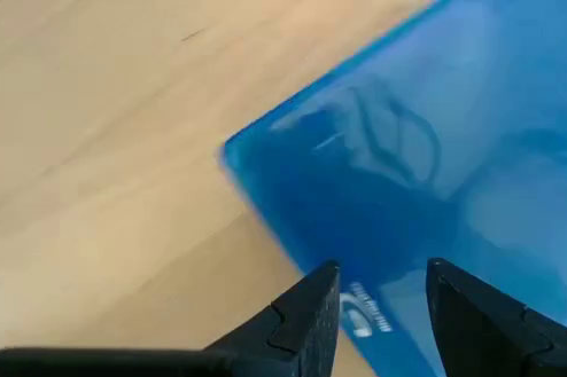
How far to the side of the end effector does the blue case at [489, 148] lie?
Right 1.6 inches
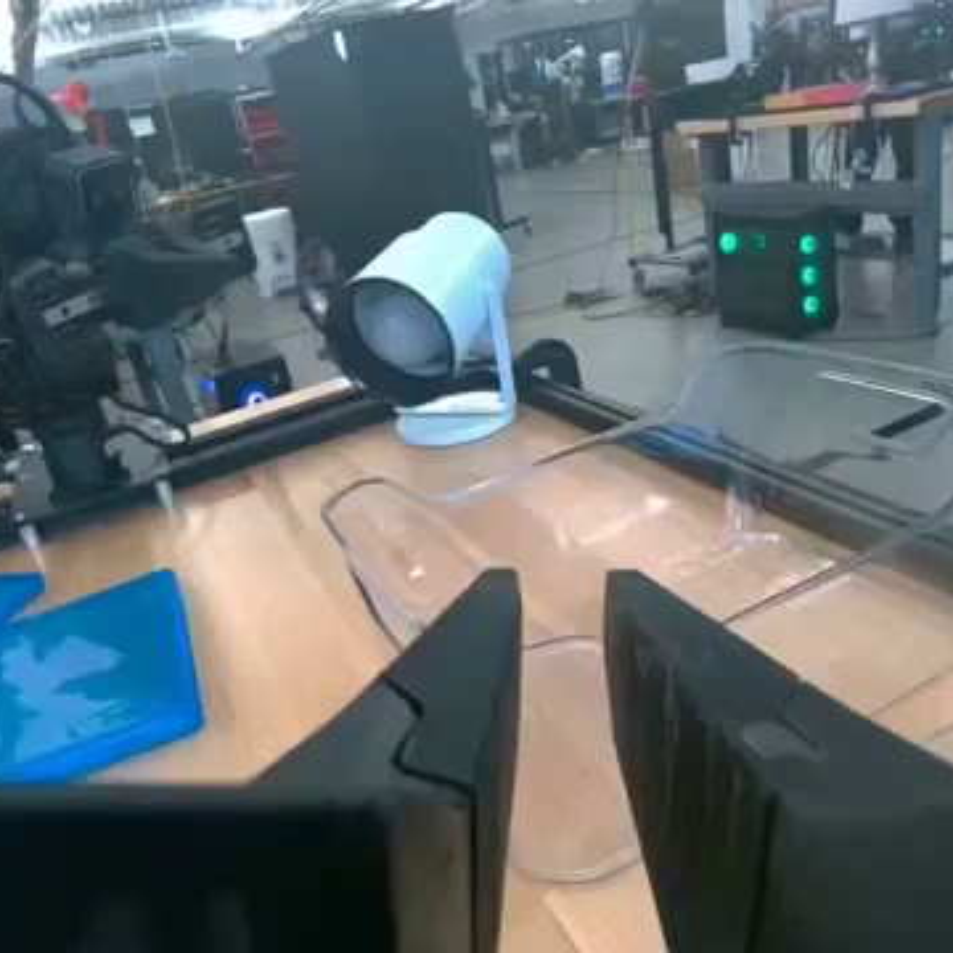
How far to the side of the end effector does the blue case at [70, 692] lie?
Left 9.1 inches
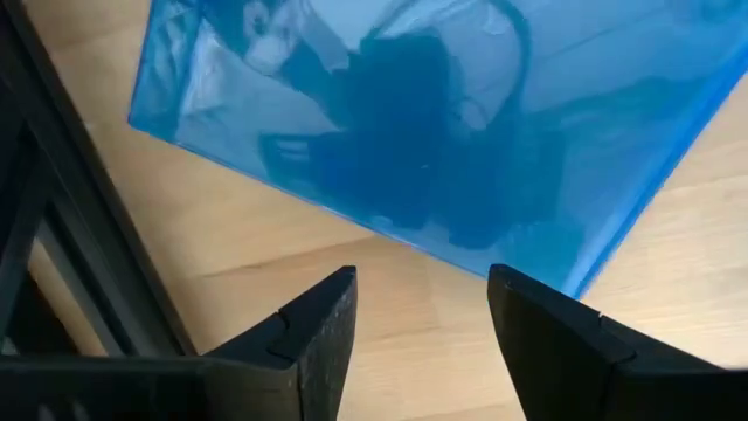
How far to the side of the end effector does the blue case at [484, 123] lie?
Right 1.1 inches
